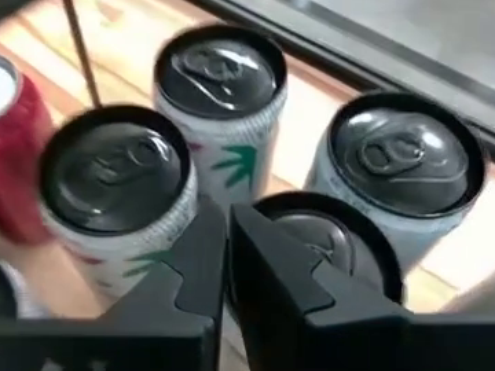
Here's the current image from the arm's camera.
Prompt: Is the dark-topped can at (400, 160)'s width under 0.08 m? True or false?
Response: True

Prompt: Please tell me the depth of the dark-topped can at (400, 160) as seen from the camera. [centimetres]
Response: 15.3 cm

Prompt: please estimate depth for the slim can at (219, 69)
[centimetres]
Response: 18.1 cm

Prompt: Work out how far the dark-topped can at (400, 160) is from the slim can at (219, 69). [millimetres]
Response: 76 mm

